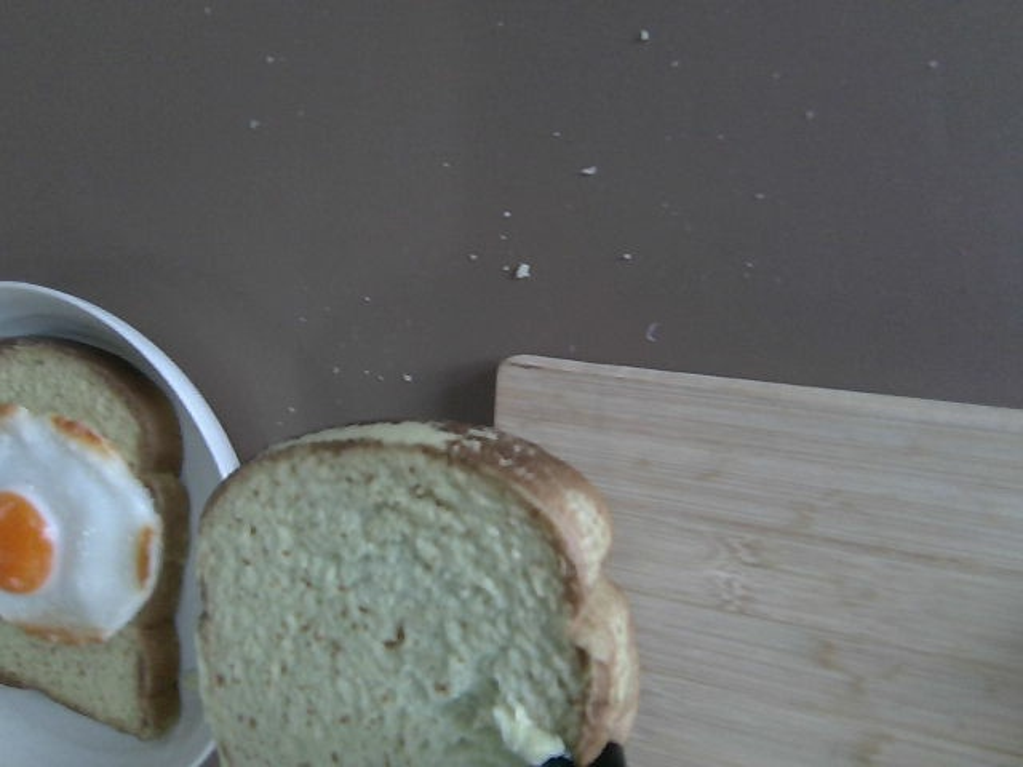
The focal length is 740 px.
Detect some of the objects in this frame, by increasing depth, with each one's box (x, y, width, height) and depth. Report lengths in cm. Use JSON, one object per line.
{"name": "wooden cutting board", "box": [496, 356, 527, 411], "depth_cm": 19.1}
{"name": "fried egg", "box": [0, 404, 163, 240], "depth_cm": 25.6}
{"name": "white plate", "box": [0, 281, 238, 486], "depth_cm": 29.5}

